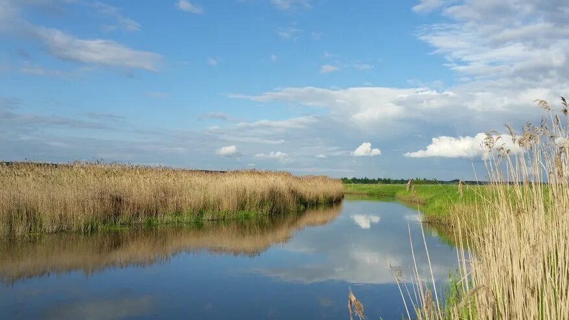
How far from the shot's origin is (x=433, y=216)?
15.9 meters

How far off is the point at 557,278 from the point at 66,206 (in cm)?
1109

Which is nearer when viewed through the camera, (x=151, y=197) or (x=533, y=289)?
(x=533, y=289)

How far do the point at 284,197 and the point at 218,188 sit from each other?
4.00 meters

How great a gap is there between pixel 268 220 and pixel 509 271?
1318 centimetres

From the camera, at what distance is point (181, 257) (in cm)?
917

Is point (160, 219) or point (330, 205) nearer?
point (160, 219)

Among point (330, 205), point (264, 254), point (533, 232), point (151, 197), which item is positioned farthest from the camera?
point (330, 205)

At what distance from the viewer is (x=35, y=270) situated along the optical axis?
25.3 ft

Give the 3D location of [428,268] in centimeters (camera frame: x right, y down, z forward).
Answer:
(234, 177, 783)

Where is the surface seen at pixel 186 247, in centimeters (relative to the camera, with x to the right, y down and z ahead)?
(-203, 183, 1020)

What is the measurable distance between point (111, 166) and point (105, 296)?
33.5ft

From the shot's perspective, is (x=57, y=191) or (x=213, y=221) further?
(x=213, y=221)

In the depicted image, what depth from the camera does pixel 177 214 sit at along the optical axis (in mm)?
14300

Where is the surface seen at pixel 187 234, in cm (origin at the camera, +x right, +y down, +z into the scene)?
(-239, 183, 1211)

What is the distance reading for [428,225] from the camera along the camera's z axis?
14869mm

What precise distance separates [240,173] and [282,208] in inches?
115

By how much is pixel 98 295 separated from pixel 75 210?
571cm

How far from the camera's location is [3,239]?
998cm

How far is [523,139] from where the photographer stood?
366cm

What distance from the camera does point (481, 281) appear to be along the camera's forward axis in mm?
3462

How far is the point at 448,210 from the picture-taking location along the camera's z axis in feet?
49.0

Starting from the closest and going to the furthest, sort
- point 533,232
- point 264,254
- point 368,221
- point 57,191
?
1. point 533,232
2. point 264,254
3. point 57,191
4. point 368,221
